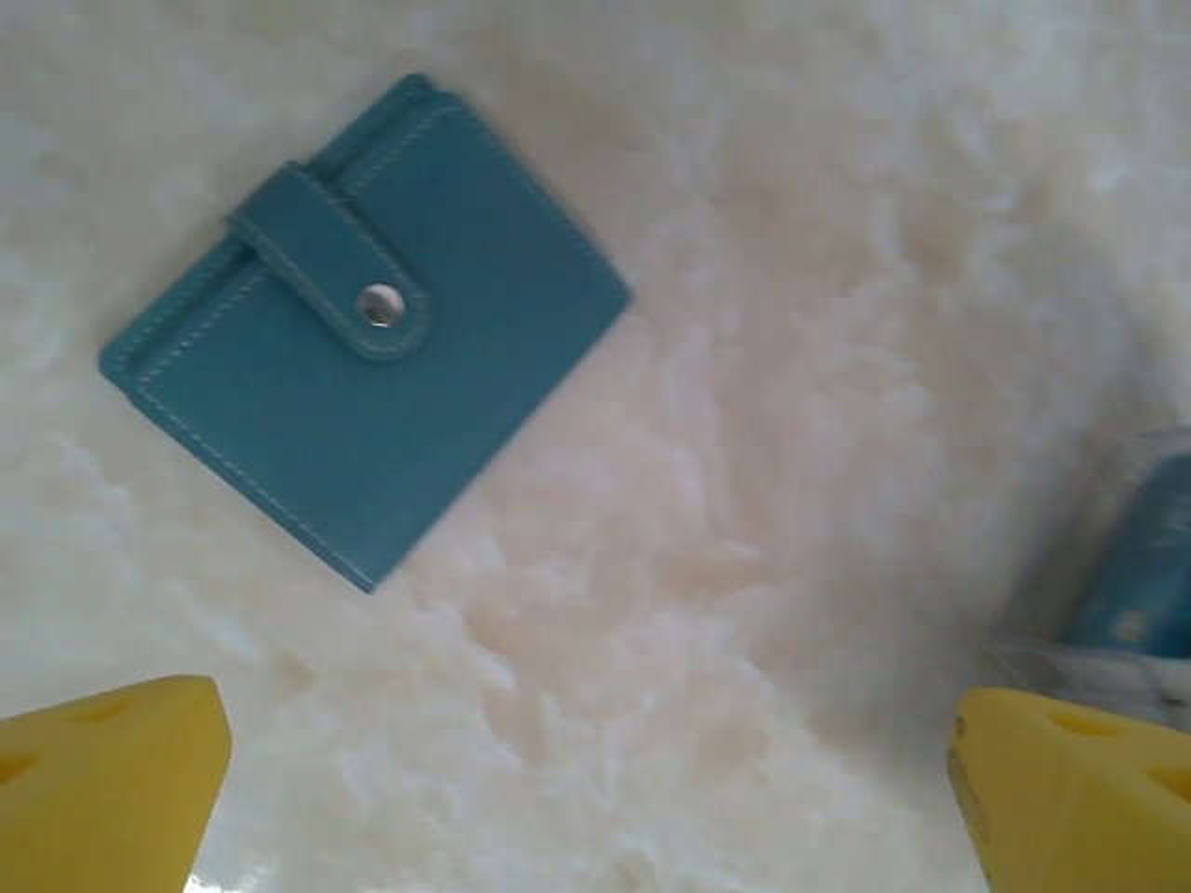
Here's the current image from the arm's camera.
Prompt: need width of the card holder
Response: Approximately 10.4 centimetres

